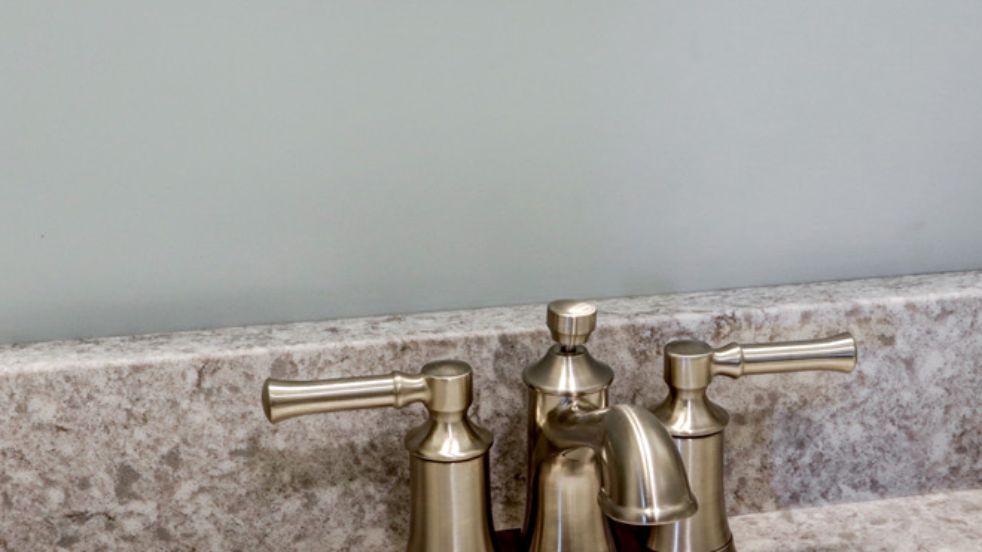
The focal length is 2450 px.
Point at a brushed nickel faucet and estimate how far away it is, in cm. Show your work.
Position in the image: (575, 484)
Endpoints: (271, 421), (856, 363)
Apparent size = sqrt((856 - 271)^2 + (421 - 363)^2) = 588 px
Actual size: about 23.6 cm
Distance = focal length * actual size / apparent size = 2450 * 23.6 / 588 = 98.3 cm
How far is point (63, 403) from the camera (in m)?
0.975
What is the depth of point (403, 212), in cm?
101.7
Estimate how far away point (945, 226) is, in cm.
108.3
